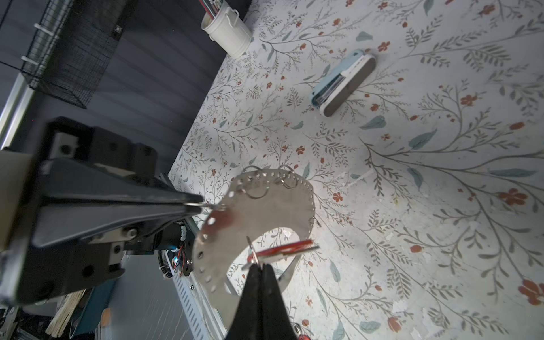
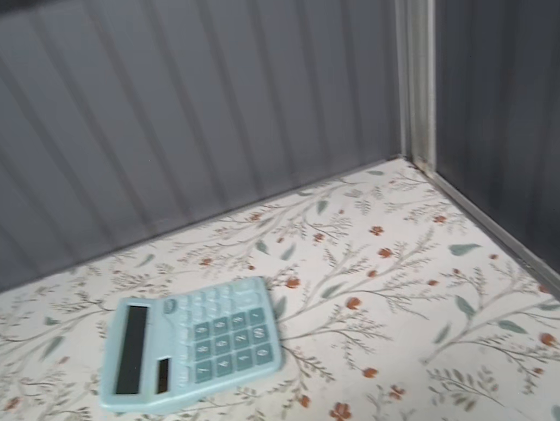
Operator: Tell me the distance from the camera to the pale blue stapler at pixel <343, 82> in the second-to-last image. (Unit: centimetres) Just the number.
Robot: 29.9
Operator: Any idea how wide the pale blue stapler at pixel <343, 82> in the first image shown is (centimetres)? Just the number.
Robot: 5.3
